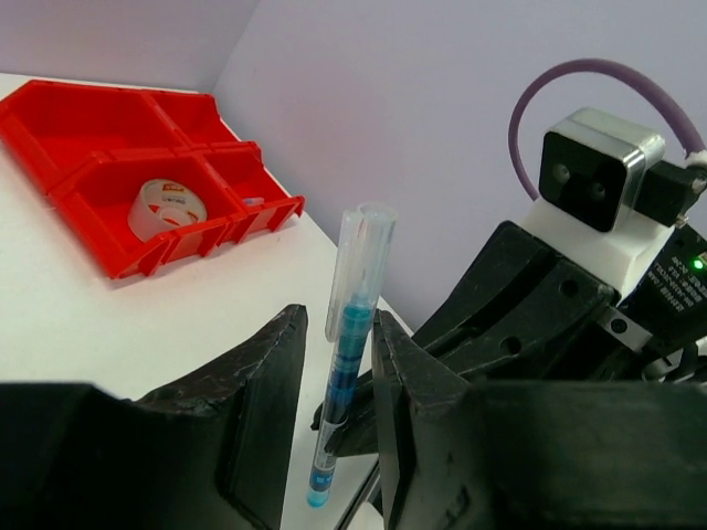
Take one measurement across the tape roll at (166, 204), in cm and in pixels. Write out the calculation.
Actual size ≈ 9.0 cm
Opposite edges: (128, 217), (195, 194)
Size in the image = √((195 - 128)² + (217 - 194)²) = 71 px
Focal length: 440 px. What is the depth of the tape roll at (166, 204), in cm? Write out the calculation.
Distance = focal length · actual size / size in the image = 440 · 9.0 / 71 = 55.8 cm
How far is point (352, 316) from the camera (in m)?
0.128
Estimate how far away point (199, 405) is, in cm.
6.6
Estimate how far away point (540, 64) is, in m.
0.628
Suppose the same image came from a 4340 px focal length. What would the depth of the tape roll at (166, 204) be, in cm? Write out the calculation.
Distance = focal length · actual size / size in the image = 4340 · 9.0 / 71 = 550.1 cm
